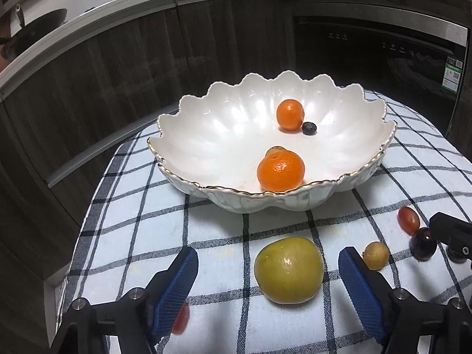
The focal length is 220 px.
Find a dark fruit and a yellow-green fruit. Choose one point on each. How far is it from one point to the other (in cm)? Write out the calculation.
Dark fruit: pixel (423, 245), depth ≈ 15.0 cm
Yellow-green fruit: pixel (289, 268), depth ≈ 12.9 cm
Offset across the image ≈ 11.9 cm
Depth offset = 15.0 − 12.9 = 2.1 cm
Total distance = √(offset across the image² + depth offset²) = √(11.9² + 2.1²) = 12.1 cm
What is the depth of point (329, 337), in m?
0.127
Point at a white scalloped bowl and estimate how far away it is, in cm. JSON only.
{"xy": [209, 148], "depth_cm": 29.5}
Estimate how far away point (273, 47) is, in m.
0.704
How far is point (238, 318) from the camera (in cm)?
14.4
